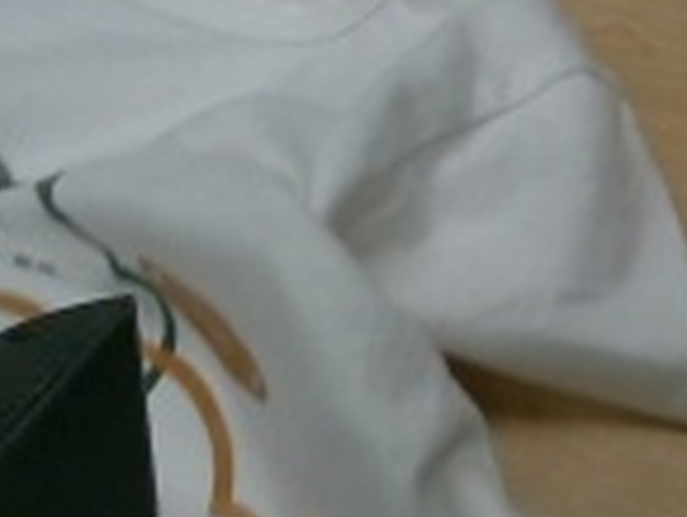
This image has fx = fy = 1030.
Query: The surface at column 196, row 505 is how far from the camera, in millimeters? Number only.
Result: 199
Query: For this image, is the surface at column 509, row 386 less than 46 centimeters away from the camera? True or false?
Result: true
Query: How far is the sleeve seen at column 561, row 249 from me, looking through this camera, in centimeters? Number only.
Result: 19.3
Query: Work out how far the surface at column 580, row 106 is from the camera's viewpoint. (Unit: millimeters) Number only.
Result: 204
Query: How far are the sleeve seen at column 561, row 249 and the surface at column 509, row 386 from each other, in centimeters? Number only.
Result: 3.2
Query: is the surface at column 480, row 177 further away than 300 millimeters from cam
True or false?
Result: false
